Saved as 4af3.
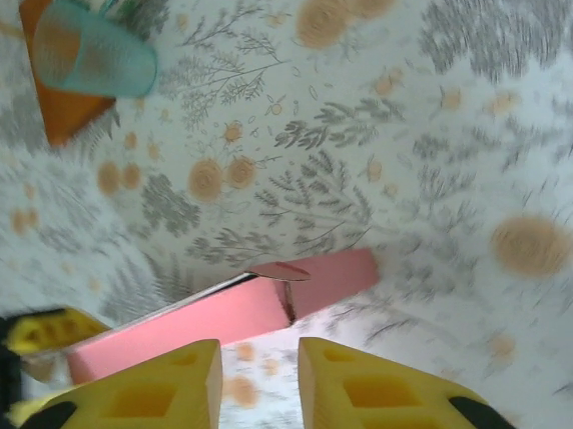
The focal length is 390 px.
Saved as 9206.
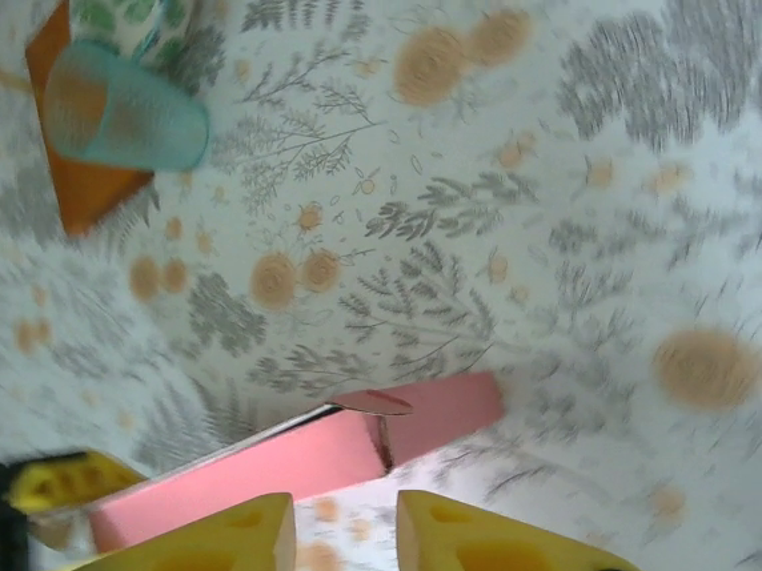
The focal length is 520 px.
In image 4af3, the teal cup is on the left.
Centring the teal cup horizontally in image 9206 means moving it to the right.
